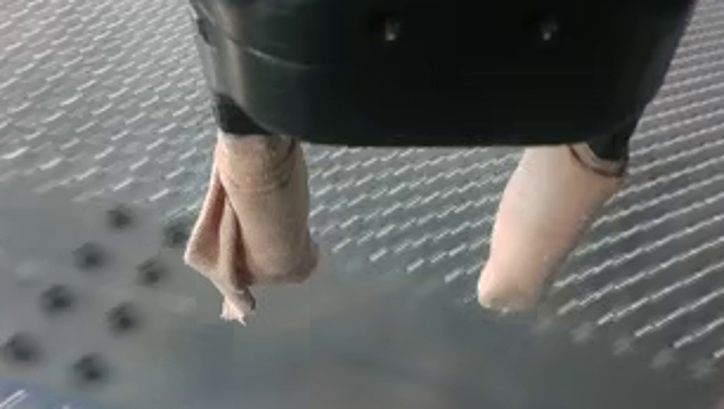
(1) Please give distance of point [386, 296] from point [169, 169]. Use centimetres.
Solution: 14.4 centimeters
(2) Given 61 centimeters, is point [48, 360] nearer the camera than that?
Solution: yes
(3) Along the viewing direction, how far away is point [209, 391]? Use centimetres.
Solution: Looks like 29.5 centimeters.
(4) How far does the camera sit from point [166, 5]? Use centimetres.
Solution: The camera is 54.5 centimeters from point [166, 5].
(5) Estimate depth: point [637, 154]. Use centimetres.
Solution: Roughly 49.2 centimeters from the viewpoint.
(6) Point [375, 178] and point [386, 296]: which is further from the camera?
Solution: It's point [375, 178].
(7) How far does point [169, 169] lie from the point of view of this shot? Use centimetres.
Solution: Point [169, 169] sits about 39.9 centimeters away.
